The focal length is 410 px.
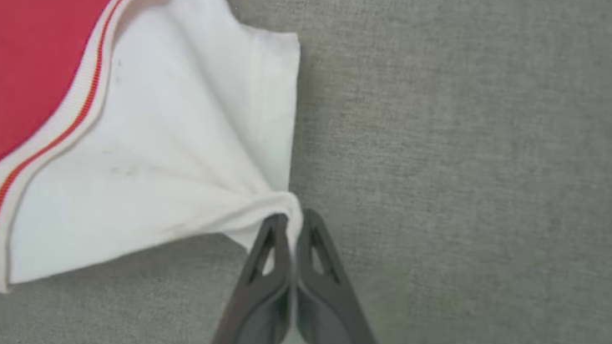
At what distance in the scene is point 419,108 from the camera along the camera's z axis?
0.166m

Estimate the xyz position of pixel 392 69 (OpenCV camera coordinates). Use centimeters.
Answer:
(3.5, -4.2, 17.1)

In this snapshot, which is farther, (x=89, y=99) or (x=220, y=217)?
(x=89, y=99)

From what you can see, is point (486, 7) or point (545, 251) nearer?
point (545, 251)

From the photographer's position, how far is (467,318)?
0.481 feet

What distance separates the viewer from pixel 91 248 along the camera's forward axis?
150 millimetres

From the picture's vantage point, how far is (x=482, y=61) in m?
0.168

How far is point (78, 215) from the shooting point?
15.3cm

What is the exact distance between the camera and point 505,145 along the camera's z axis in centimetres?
15.9

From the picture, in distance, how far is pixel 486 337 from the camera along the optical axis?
145 mm

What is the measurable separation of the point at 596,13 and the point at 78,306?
0.809 feet

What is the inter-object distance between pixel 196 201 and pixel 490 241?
0.110 metres

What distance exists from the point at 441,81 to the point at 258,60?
0.074m

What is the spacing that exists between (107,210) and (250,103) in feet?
0.228

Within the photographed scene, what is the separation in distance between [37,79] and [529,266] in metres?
0.222

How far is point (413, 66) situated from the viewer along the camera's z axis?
0.559 ft

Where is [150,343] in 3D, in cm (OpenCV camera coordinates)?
(-6.5, 7.1, 16.1)

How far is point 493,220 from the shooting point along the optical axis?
0.505ft

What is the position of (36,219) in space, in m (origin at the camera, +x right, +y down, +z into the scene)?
(-0.108, 0.019, 0.156)

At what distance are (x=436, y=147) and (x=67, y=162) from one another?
148 millimetres
